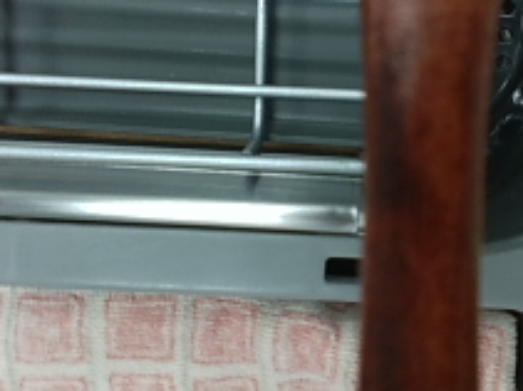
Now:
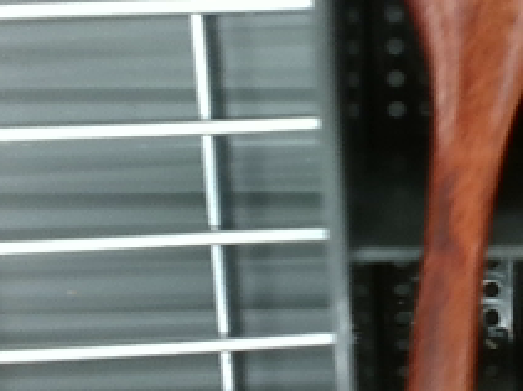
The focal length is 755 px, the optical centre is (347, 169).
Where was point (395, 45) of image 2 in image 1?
out of view
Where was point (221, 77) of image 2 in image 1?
out of view
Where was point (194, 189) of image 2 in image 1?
out of view
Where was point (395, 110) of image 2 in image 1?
out of view
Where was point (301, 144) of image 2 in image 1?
out of view
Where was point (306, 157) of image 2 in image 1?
out of view
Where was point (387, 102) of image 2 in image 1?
out of view
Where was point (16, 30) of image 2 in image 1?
out of view
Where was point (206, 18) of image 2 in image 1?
out of view
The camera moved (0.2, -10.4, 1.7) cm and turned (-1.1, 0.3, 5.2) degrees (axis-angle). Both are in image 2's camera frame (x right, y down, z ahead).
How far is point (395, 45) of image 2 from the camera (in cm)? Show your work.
Same point in image 1: out of view, so can't triangulate
Depth ≈ 19.1 cm
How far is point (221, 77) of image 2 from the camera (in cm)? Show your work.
Same point in image 1: out of view, so can't triangulate
Depth ≈ 20.5 cm
